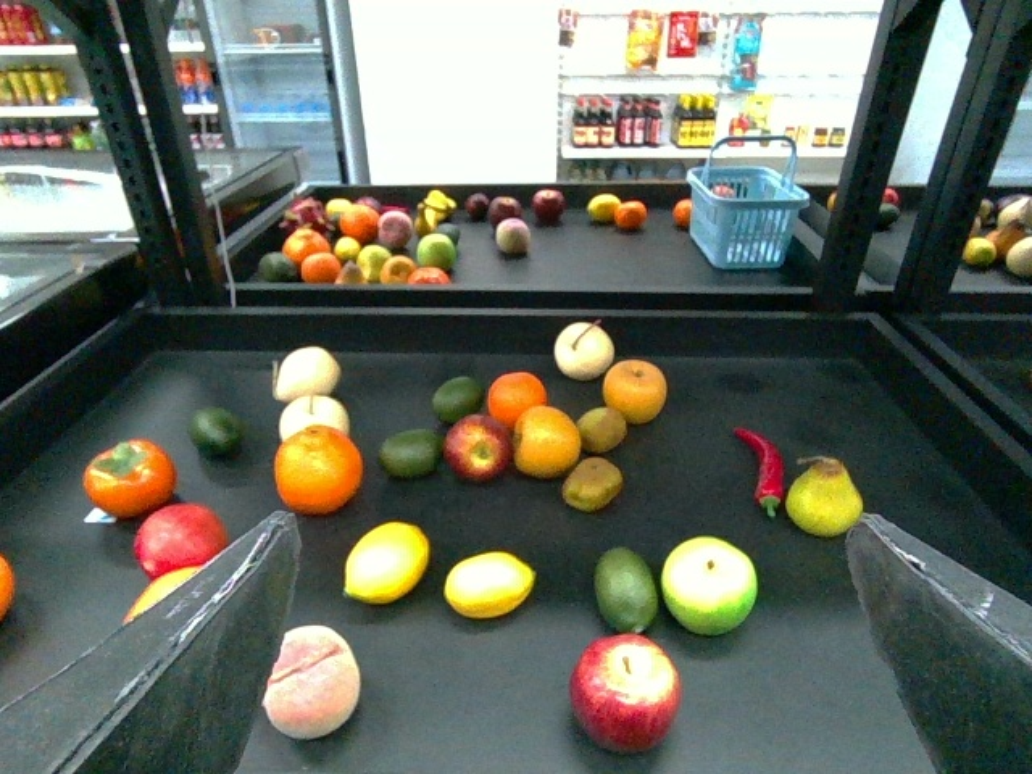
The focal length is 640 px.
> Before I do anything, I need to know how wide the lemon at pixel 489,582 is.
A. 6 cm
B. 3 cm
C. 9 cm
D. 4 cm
A
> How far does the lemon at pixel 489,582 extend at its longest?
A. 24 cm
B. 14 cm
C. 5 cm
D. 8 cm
D
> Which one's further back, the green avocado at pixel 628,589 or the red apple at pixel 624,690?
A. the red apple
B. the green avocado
B
